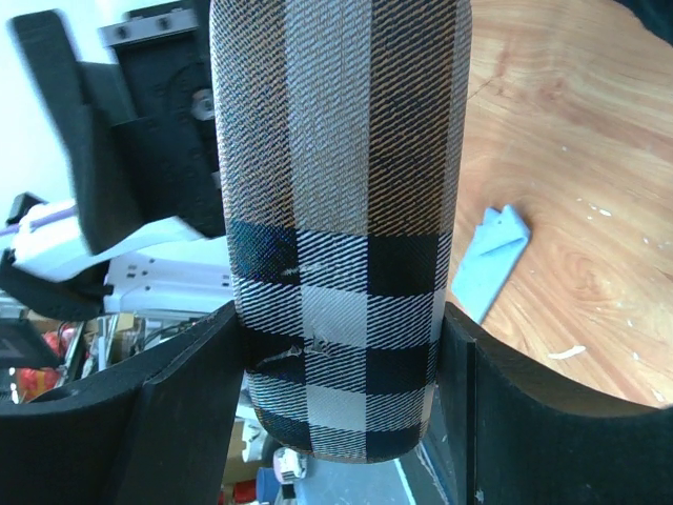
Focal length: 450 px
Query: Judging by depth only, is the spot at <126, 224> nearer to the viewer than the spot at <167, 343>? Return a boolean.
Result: false
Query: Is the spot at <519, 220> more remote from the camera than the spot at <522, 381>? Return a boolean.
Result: true
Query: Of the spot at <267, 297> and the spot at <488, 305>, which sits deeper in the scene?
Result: My answer is the spot at <488, 305>.
